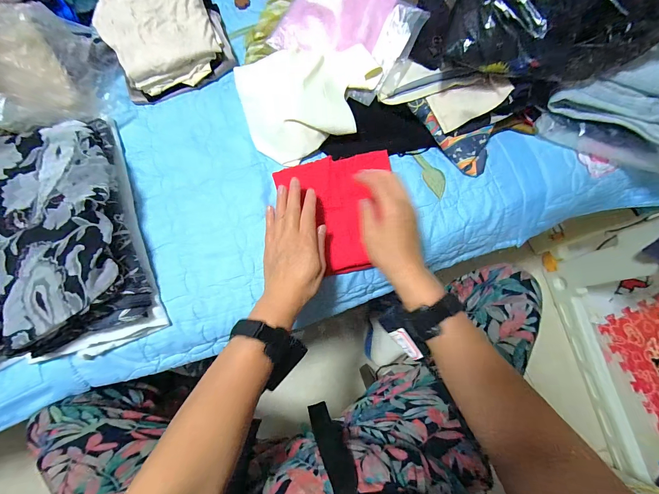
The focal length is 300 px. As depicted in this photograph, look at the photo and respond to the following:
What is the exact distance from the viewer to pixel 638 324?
37.90 inches

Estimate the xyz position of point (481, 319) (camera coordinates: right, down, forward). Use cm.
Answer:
(23.1, 11.1, 46.2)

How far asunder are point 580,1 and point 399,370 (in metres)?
0.568

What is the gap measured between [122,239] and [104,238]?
1.26 inches

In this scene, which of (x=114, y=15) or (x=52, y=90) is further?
(x=114, y=15)

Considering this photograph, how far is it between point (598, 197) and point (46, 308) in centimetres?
86.8

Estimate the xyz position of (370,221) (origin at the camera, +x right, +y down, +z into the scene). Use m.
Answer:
(0.051, -0.031, 0.379)

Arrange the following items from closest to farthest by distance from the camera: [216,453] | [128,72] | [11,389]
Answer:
1. [216,453]
2. [11,389]
3. [128,72]

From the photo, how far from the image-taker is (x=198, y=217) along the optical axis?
19.54 inches

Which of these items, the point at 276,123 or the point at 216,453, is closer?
the point at 216,453

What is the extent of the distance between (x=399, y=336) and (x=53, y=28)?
68.2 cm

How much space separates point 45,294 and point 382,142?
0.521 meters

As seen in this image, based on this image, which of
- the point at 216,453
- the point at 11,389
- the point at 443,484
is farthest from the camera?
the point at 11,389

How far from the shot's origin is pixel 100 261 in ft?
1.259

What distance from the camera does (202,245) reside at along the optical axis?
48.1 cm

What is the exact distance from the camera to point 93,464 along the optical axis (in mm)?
403

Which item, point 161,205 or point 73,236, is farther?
point 161,205

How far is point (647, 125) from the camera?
18.24 inches

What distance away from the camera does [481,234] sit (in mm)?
517

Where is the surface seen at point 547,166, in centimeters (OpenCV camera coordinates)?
(36.6, -13.5, 51.0)

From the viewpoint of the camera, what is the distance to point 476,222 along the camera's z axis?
1.630 ft

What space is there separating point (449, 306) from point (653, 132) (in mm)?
462

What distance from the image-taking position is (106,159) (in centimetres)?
45.8
